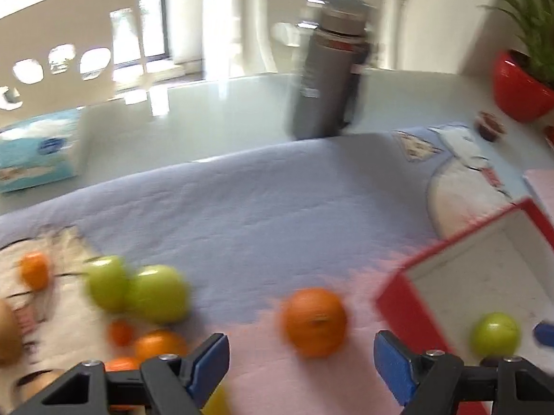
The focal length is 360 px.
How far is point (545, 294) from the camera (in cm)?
35.8
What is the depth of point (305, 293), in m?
0.28
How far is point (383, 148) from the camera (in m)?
0.42
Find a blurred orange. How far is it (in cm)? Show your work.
Position in the image: (313, 321)
Endpoints: (310, 288), (319, 359)
Size in pixels = √((319 − 310)² + (359 − 288)²) = 72 px
Real size ≈ 5.7 cm
Depth = focal length × real size / size in pixels = 360 × 5.7 / 72 = 28.5 cm
